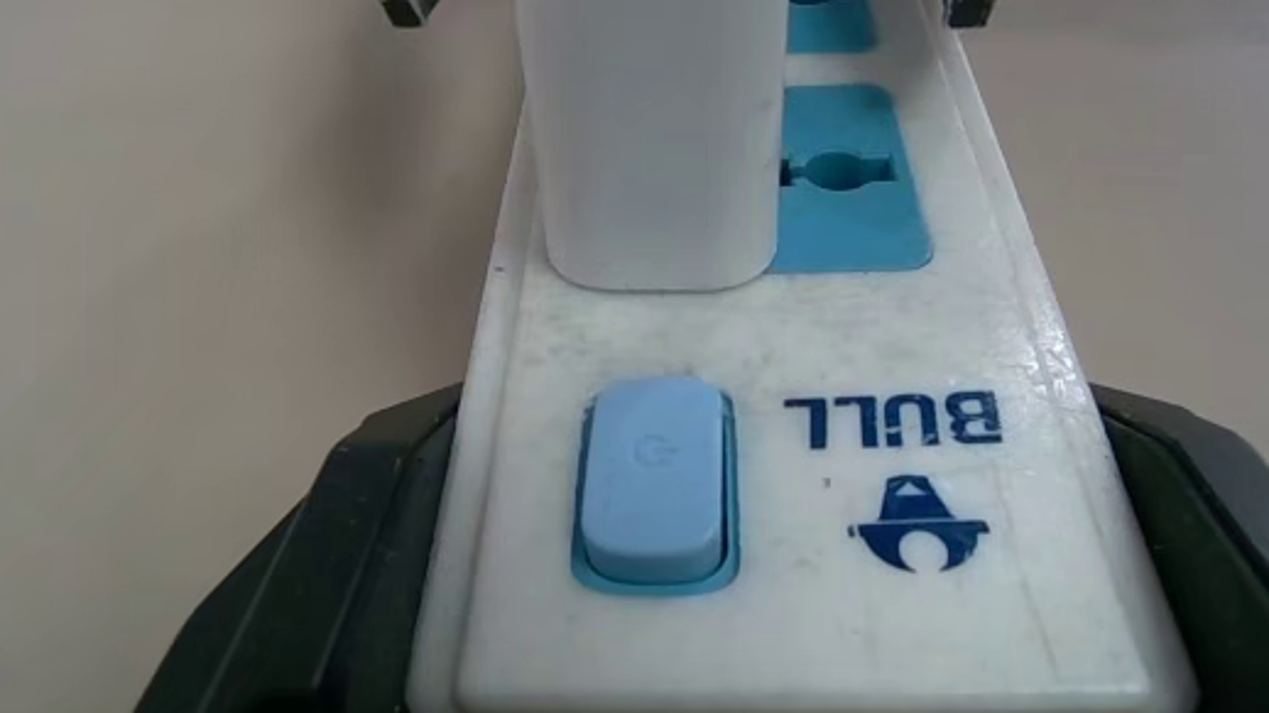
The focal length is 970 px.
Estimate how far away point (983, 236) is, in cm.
9.6
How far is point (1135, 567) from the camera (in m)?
0.07
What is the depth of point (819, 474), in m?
0.08
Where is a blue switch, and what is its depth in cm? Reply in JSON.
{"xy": [655, 483], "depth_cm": 7.5}
